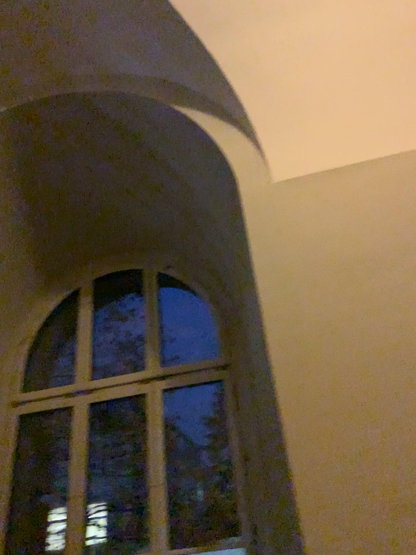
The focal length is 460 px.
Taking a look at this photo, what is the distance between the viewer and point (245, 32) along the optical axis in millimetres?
2191

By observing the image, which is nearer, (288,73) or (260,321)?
(260,321)

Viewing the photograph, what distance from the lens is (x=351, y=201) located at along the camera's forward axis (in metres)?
1.89

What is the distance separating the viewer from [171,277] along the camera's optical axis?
3.74m

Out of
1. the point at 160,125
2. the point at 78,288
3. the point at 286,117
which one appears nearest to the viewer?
the point at 286,117

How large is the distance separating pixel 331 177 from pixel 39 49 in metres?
1.90

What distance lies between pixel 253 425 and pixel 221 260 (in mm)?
1029

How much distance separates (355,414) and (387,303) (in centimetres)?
42

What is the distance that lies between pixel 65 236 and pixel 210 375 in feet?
5.13

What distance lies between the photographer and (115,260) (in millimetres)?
3750

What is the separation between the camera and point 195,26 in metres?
2.22

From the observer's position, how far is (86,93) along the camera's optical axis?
277cm

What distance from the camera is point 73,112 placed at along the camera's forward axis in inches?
112

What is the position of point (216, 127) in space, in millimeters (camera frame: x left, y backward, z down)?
(-47, -2260, -705)

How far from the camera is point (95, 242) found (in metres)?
3.69

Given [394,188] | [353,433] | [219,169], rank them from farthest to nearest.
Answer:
[219,169]
[394,188]
[353,433]

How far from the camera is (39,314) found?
3793 millimetres

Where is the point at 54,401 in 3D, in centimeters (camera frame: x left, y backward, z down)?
(107, -324, 91)

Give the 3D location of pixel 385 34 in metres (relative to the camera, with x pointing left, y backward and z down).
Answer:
(-0.82, -2.11, -1.09)

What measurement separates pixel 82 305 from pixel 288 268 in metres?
2.22

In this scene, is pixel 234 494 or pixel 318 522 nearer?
pixel 318 522

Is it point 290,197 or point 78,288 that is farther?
point 78,288

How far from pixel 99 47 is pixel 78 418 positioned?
2346 millimetres
